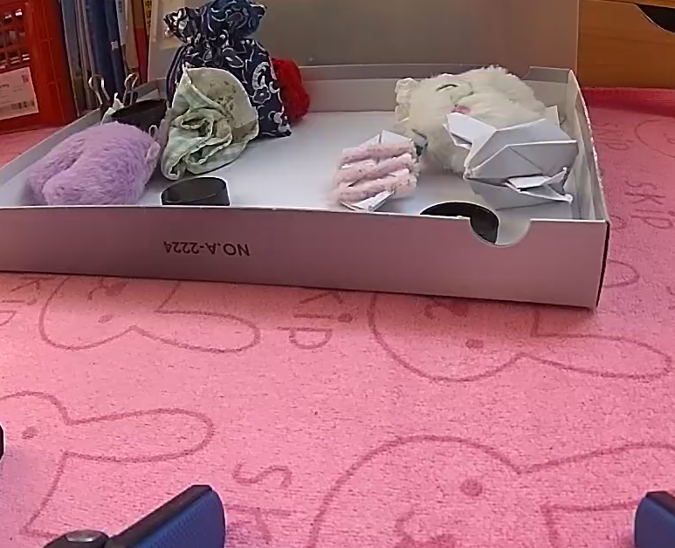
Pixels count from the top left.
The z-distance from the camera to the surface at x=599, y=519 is 0.146 m.
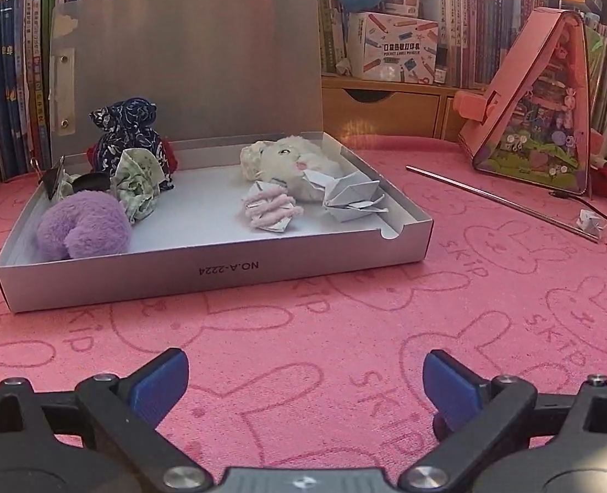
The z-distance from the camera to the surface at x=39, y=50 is 0.361 m.
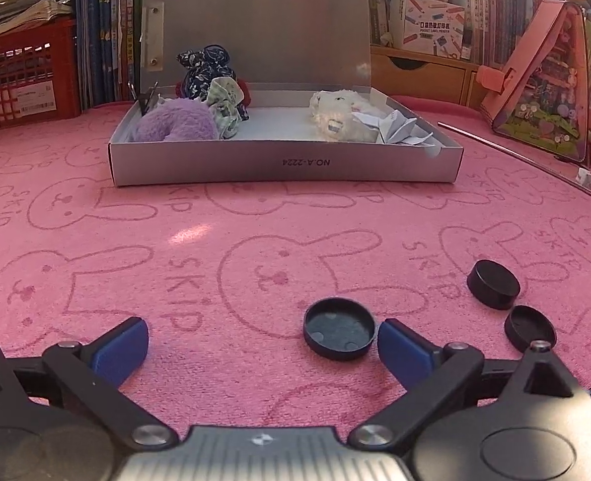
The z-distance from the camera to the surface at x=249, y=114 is 0.440 m.
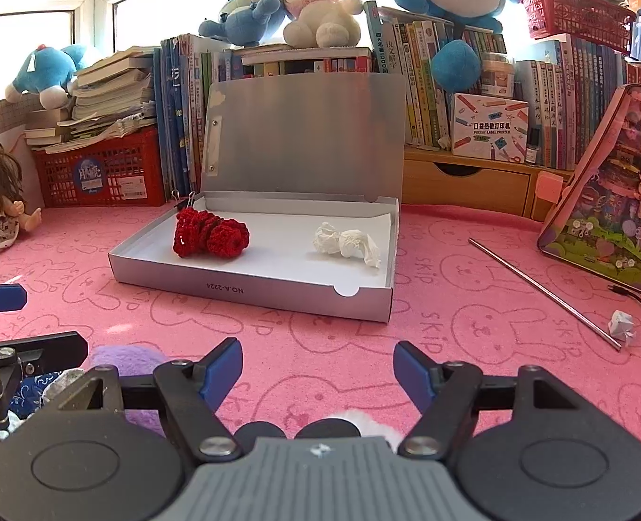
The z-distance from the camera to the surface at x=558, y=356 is 0.240 m.
